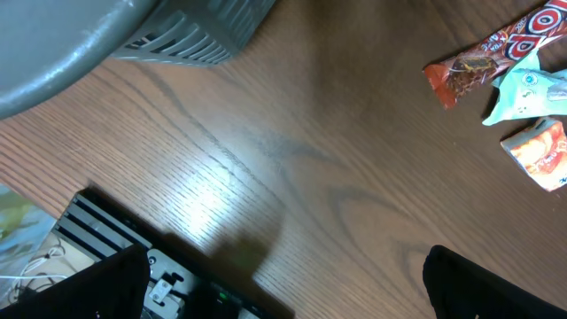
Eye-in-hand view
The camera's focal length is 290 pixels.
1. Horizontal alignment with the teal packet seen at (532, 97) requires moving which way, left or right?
right
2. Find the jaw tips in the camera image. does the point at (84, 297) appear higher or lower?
lower
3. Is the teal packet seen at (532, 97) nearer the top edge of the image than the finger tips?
yes
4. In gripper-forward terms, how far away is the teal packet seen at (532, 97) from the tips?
21.1 cm
